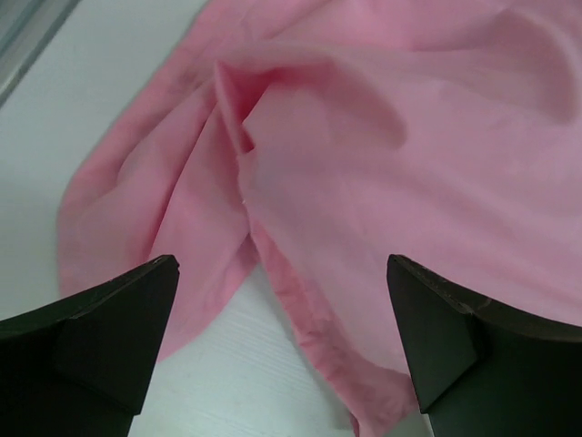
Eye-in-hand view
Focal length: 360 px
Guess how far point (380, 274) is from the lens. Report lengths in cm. 22.0
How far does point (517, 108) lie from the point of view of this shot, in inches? 8.6
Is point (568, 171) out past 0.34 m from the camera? No.
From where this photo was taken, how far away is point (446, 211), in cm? 20.7
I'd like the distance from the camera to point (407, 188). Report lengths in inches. 8.1
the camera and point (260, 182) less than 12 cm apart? No.
